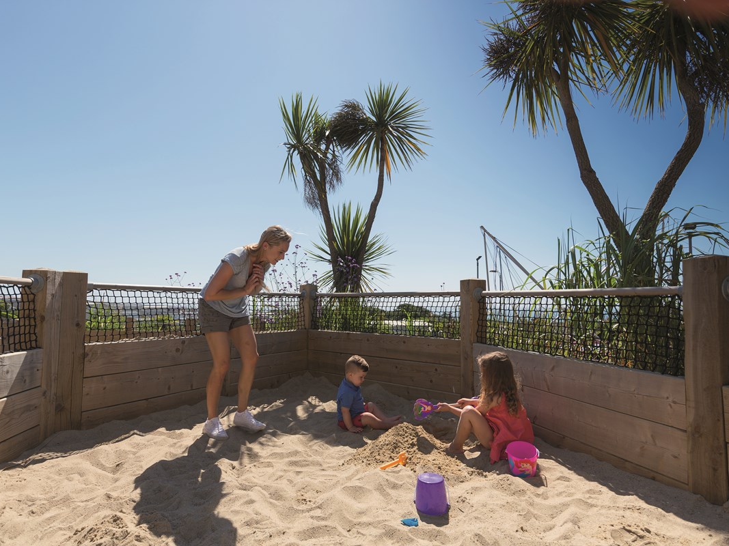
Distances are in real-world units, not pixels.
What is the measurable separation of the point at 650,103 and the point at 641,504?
550 centimetres

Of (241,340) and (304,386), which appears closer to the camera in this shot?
(241,340)

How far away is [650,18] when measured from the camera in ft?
17.9

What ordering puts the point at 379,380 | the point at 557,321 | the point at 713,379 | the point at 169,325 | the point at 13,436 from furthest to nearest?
the point at 379,380, the point at 169,325, the point at 557,321, the point at 13,436, the point at 713,379

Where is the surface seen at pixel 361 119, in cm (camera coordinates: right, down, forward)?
(-6, -321, 933)

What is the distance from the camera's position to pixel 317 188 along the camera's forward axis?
9.51 m

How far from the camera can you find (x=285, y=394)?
4487 mm

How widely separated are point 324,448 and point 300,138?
757 cm

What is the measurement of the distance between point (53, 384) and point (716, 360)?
384cm

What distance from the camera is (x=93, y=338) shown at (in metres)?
3.39

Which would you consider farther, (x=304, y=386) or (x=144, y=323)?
(x=304, y=386)

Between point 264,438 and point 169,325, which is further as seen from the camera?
point 169,325

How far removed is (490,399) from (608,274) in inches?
56.8

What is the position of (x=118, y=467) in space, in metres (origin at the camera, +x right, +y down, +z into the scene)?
(-1.43, 1.13, 2.55)

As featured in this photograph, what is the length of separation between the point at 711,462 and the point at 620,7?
5.30m

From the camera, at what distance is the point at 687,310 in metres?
2.24

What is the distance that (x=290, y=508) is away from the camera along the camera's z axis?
2.13 m

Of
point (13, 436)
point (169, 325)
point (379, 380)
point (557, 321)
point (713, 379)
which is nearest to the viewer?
point (713, 379)

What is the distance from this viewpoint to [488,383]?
9.34 ft

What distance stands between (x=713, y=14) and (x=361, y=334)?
5.18 metres

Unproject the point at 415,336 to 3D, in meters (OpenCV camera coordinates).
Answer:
(0.50, 0.63, 4.46)

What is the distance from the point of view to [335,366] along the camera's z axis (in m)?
5.02

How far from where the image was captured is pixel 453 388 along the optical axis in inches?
159
